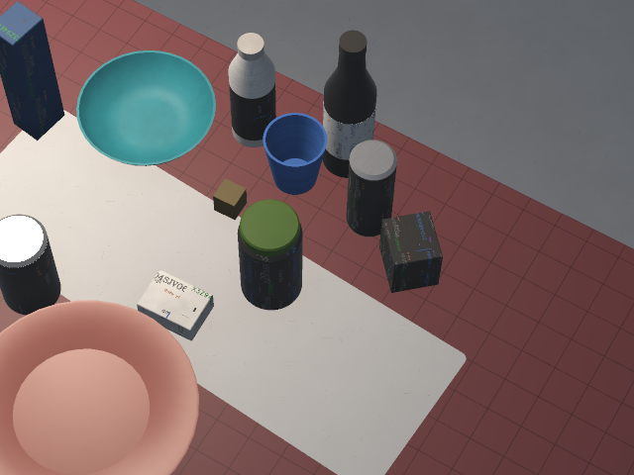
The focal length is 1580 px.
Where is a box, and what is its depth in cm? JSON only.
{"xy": [410, 251], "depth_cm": 177.0}
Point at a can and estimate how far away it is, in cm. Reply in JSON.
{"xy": [370, 186], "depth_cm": 175.4}
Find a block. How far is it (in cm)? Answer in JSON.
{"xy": [230, 199], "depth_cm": 184.1}
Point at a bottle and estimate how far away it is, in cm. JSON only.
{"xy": [348, 104], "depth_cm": 176.9}
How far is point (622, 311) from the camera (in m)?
1.81
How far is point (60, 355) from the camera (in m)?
1.77
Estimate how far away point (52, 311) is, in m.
1.78
